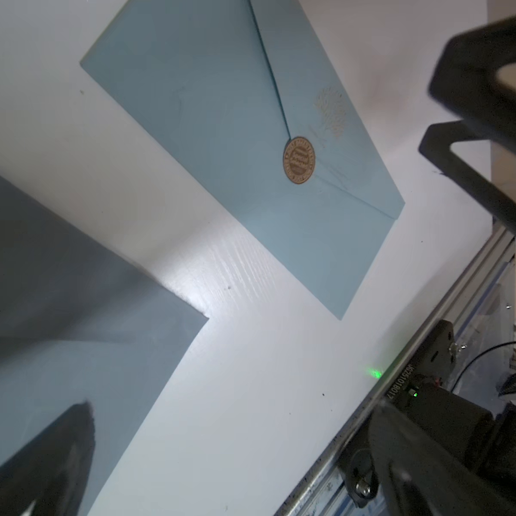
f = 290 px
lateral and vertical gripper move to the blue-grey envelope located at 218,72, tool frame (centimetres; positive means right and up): [-1, 10]
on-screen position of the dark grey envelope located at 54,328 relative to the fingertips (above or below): above
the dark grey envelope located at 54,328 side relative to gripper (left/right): left
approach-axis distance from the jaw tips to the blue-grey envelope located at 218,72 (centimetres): 10
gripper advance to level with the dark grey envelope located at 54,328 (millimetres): 34
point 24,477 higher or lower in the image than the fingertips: lower
